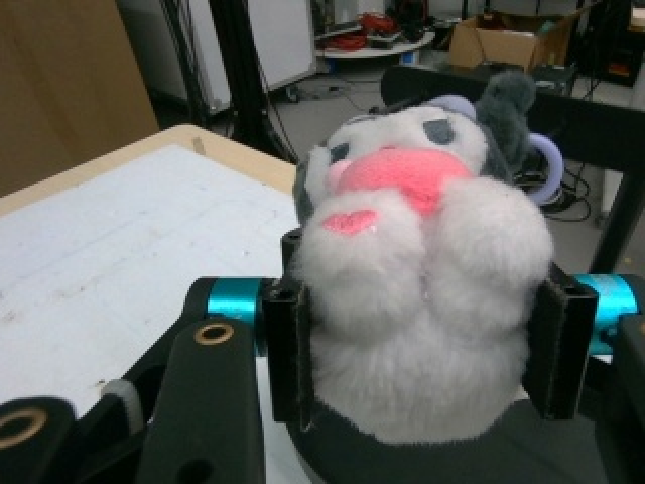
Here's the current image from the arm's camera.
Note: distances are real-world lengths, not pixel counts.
From the spot at pixel (589, 23) to the spot at pixel (416, 188) it is two hundred eighty centimetres.
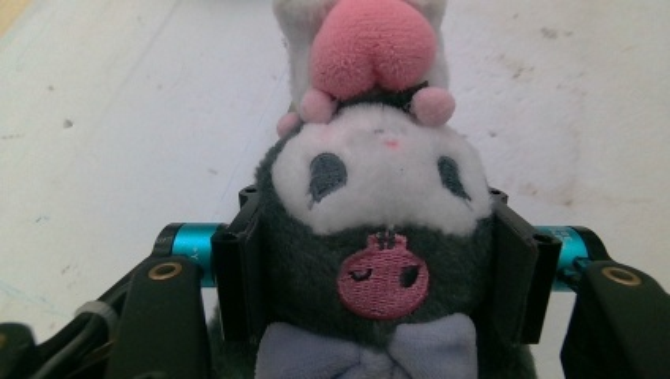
From the spot at pixel (362, 225) to the spot at pixel (321, 248) it is one centimetre.
